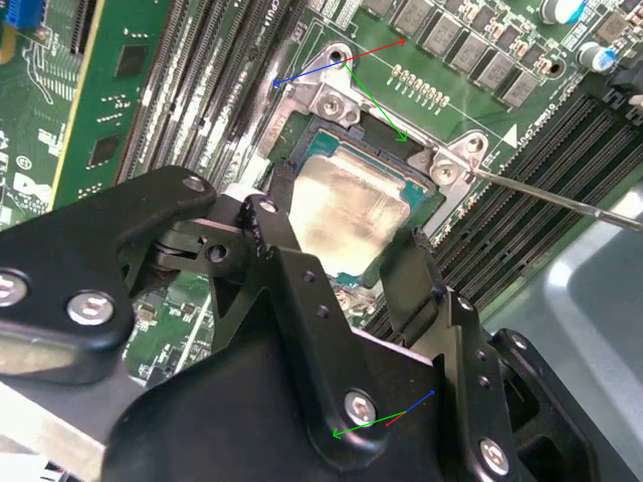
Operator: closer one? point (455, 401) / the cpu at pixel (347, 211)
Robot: point (455, 401)
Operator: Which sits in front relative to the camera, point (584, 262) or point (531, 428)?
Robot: point (531, 428)
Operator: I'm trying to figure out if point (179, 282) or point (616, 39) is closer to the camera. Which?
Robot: point (616, 39)
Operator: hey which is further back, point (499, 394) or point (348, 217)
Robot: point (348, 217)
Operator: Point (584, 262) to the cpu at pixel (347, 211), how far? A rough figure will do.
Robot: 0.10 meters
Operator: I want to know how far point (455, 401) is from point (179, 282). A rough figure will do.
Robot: 0.13 meters
